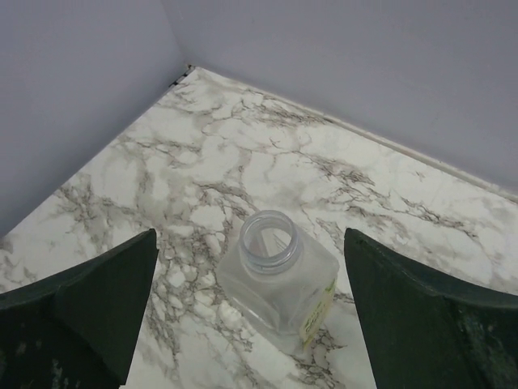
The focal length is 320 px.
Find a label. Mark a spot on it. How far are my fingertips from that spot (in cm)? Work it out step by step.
Where the fingertips would meet: at (249, 238), depth ≈ 14.9 cm
Label: at (316, 318), depth ≈ 25.8 cm
Ahead = object depth - fingertip depth = 25.8 - 14.9 = 10.9 cm
Right of the fingertips ≈ 5.0 cm
Down from the fingertips ≈ 7.9 cm
Total distance = √(ahead² + right² + down²) = √(10.9² + 5.0² + 7.9²) = 14.4 cm
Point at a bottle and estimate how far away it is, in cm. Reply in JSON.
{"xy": [278, 275], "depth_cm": 20.6}
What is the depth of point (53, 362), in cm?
7.6
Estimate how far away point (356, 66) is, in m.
0.44
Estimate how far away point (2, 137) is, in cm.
47.9
